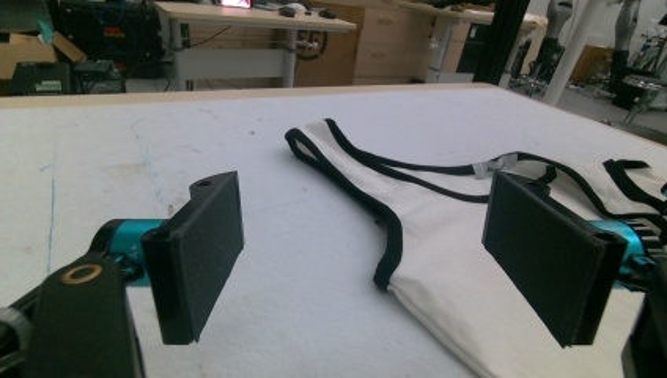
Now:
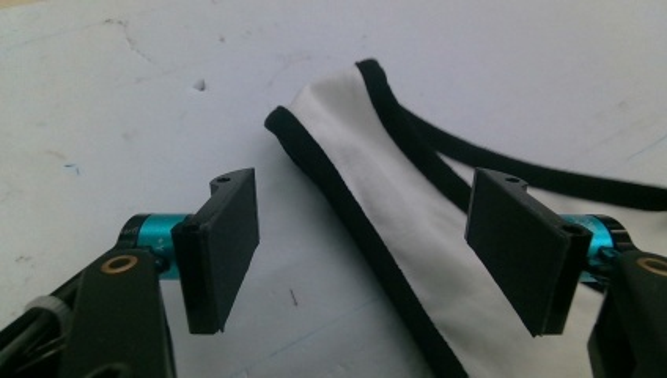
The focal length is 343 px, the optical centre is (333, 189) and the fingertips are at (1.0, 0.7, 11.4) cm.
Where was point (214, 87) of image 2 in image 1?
[256, 134]
